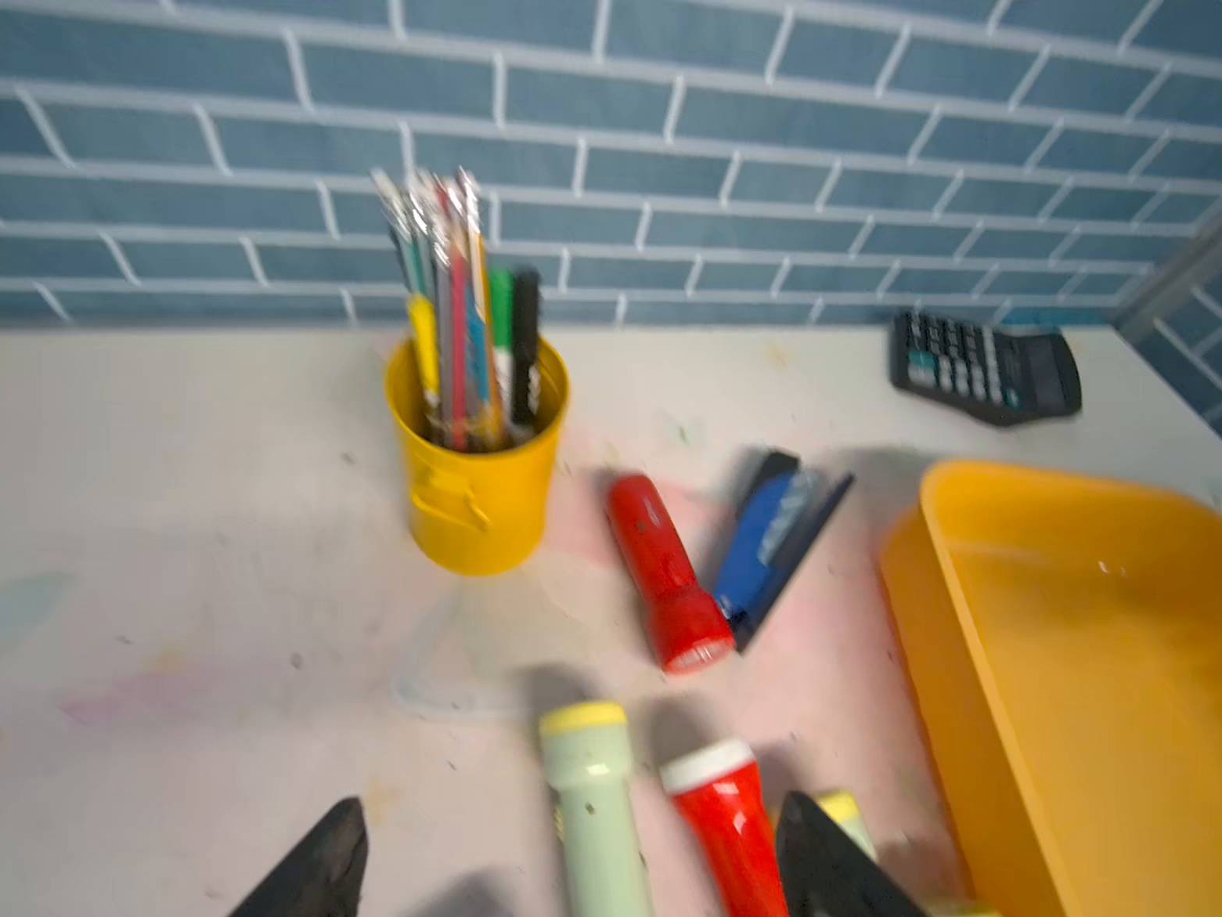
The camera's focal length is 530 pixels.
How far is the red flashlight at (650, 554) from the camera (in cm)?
31.2
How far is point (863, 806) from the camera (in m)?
0.303
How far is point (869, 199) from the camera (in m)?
0.455
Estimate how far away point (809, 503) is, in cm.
37.8
